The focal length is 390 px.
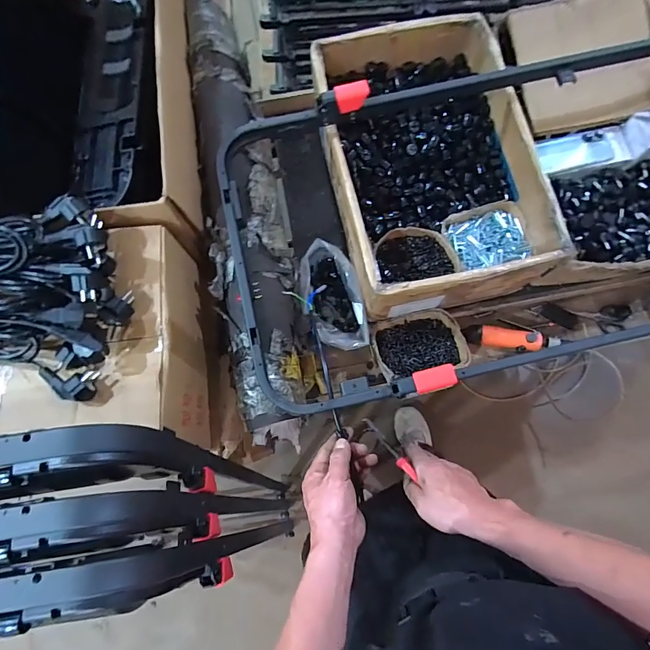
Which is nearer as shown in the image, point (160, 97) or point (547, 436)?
point (160, 97)

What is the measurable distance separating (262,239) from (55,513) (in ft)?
1.480

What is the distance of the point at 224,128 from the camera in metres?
0.691

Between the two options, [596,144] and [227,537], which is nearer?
[227,537]

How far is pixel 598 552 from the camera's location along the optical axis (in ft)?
1.263

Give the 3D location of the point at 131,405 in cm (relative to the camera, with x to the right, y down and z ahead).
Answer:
(-25.9, 10.8, 52.5)

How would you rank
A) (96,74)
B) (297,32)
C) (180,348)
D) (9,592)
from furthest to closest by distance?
(297,32) > (96,74) > (180,348) > (9,592)

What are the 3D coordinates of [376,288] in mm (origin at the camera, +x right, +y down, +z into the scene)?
(83, -58, 632)

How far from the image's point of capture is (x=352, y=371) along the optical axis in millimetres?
816

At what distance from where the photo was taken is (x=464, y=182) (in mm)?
803

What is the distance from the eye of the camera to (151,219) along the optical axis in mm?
591

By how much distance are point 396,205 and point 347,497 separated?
0.571m

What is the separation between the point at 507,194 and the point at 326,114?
392 millimetres

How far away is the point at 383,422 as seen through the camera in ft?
4.673

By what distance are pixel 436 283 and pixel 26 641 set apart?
5.536ft

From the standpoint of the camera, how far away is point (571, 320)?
2.759 ft

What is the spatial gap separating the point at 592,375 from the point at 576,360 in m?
0.071

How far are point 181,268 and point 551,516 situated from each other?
152.0 centimetres

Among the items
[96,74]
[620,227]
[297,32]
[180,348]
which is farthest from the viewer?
[297,32]

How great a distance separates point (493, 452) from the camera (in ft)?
4.433

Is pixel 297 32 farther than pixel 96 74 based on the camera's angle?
Yes

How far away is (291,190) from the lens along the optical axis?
2.919 ft

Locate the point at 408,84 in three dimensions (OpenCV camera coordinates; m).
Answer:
(0.178, -0.511, 0.839)
